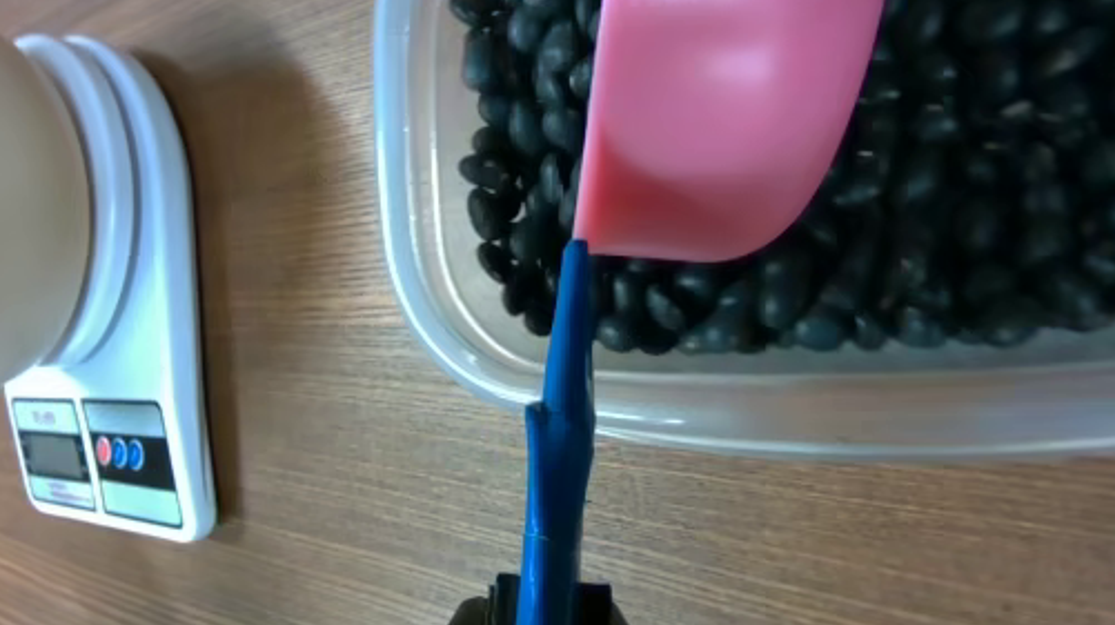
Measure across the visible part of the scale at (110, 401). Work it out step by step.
Actual size ~ 21.3 cm
Edges: (76, 39), (117, 529)
Apparent size = sqrt((117 - 76)**2 + (529 - 39)**2) = 492 px
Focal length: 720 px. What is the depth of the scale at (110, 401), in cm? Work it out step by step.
Distance from the camera = focal length * actual size / apparent size = 720 * 21.3 / 492 = 31.2 cm
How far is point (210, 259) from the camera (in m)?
0.30
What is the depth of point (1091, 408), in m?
0.09
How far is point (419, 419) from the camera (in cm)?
24.8
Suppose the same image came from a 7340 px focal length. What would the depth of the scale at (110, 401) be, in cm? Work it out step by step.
Distance from the camera = focal length * actual size / apparent size = 7340 * 21.3 / 492 = 317.8 cm
